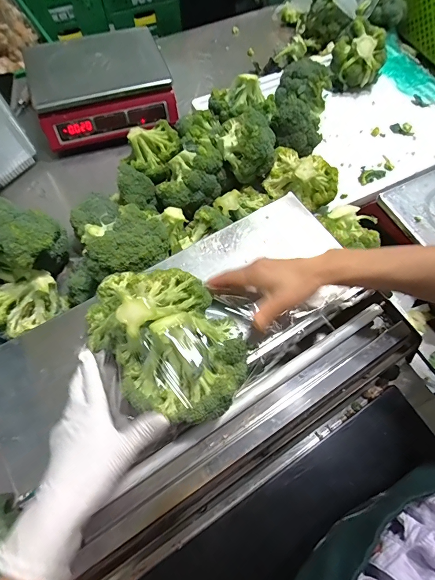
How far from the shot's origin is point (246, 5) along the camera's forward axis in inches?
42.76

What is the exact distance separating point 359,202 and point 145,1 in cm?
167.1

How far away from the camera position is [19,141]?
27.18 inches

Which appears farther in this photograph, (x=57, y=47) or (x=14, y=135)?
(x=57, y=47)

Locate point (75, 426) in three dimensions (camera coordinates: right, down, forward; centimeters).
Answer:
(-13.1, 12.7, 32.0)

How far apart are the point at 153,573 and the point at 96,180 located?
722mm

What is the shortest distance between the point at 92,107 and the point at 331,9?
0.63 m

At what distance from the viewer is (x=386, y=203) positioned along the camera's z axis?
592 mm

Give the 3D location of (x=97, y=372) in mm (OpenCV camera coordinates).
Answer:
(-125, 86, 359)

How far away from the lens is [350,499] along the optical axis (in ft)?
1.36

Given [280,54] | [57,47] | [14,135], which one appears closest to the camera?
[14,135]

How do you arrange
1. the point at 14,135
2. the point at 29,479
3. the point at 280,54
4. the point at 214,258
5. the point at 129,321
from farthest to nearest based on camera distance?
the point at 280,54 > the point at 14,135 > the point at 214,258 > the point at 29,479 > the point at 129,321

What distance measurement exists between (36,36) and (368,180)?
103.4 cm

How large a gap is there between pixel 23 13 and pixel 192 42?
530 millimetres

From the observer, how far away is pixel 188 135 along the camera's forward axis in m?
0.66

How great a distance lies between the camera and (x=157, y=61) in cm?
74.8

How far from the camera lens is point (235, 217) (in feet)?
1.95

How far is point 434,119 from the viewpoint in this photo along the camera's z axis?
2.492 feet

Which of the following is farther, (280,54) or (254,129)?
(280,54)

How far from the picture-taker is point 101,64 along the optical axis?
745 millimetres

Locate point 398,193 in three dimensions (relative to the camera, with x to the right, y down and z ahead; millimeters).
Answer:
(312, -166, 593)

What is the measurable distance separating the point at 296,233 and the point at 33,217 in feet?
1.29

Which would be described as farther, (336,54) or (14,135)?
(336,54)
